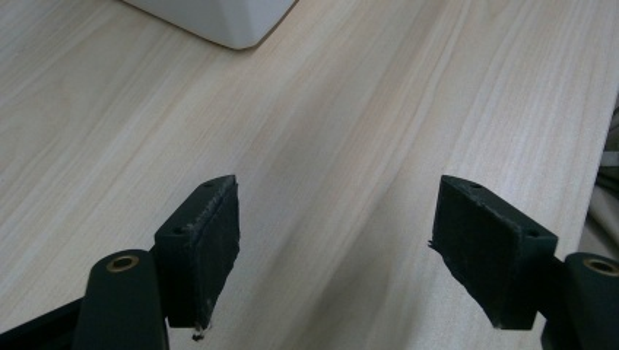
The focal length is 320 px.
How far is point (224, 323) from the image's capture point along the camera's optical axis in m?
0.124

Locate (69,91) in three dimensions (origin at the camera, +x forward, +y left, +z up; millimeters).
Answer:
(162, 124, 43)

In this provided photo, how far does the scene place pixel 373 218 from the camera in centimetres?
13.7

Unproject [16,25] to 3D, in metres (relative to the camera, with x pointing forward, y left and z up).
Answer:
(0.177, 0.164, 0.084)

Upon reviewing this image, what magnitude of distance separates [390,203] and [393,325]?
49mm

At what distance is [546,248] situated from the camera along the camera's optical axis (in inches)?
2.60

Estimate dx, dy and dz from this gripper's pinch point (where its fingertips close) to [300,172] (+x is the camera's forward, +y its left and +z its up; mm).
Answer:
(31, 14, 9)

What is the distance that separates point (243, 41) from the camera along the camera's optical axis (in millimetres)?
155

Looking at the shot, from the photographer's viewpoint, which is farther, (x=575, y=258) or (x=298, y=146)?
(x=298, y=146)

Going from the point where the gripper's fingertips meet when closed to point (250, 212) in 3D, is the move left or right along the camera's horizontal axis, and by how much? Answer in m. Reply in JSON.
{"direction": "left", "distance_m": 0.036}

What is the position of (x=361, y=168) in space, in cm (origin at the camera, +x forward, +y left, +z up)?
(14.5, -2.4, 0.3)

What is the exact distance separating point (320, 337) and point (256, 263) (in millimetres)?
38

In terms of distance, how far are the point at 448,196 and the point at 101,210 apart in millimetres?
142

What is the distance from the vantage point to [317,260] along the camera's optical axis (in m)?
0.132

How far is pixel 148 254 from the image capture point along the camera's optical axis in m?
0.068

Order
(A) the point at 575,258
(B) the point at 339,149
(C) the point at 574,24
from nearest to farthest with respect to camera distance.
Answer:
(A) the point at 575,258, (B) the point at 339,149, (C) the point at 574,24

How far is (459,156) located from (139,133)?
15.2 centimetres

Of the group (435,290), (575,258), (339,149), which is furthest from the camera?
(339,149)

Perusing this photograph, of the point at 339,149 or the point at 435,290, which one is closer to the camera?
the point at 435,290

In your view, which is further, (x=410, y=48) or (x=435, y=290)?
(x=410, y=48)

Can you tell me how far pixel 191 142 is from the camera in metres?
0.151

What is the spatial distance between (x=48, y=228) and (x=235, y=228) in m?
0.101

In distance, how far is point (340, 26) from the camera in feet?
0.566

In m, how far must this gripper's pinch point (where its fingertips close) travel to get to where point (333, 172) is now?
0.032

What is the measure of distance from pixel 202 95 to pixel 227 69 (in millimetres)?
19

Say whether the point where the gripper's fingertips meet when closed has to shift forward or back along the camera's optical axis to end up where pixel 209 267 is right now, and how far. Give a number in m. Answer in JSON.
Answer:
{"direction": "back", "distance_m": 0.039}

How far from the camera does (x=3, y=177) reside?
0.147 metres
